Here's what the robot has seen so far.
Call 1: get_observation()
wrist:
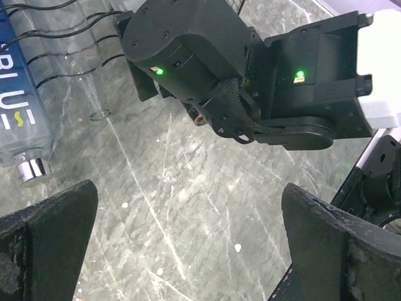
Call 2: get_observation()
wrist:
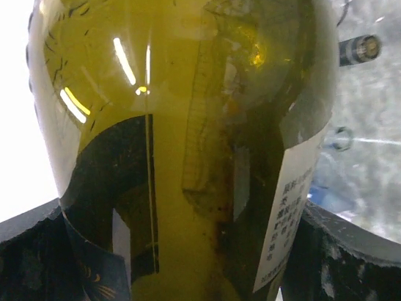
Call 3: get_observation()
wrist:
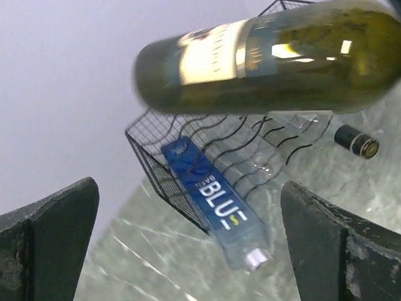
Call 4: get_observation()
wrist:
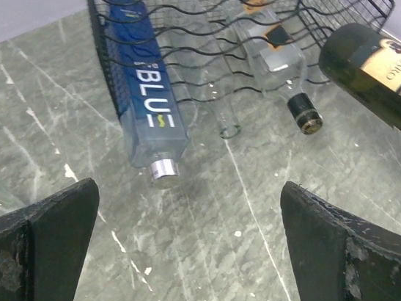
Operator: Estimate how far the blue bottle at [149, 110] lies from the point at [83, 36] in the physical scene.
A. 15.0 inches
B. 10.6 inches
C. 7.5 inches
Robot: B
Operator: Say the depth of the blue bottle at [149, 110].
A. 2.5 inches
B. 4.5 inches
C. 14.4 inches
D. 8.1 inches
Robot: C
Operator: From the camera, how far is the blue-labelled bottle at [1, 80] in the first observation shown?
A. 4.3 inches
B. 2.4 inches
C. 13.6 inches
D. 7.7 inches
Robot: C
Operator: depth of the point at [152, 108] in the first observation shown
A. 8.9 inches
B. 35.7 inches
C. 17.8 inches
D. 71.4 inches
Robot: C
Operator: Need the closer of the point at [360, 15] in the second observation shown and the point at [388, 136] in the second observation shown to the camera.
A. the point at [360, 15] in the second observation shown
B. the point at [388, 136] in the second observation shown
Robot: B
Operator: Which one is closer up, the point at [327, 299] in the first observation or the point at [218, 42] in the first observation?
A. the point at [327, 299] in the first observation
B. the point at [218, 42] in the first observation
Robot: A
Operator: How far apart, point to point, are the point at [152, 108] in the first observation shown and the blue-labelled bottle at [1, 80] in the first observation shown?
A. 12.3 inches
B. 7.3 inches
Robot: B
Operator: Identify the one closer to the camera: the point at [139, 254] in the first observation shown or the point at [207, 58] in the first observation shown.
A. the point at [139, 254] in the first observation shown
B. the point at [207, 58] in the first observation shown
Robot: B
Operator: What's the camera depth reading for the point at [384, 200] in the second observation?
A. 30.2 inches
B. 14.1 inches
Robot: B
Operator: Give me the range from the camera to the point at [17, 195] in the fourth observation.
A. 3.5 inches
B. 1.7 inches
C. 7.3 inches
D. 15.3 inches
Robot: D
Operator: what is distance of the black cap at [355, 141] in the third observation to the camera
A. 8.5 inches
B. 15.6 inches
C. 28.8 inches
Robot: B
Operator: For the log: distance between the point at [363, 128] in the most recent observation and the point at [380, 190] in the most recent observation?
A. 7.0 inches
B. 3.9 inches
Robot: B
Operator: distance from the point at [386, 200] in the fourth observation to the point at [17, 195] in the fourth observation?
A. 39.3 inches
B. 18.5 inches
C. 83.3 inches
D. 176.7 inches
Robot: B
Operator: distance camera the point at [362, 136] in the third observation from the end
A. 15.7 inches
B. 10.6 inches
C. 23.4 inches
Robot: A
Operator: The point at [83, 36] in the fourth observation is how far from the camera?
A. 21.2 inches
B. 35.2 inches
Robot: A
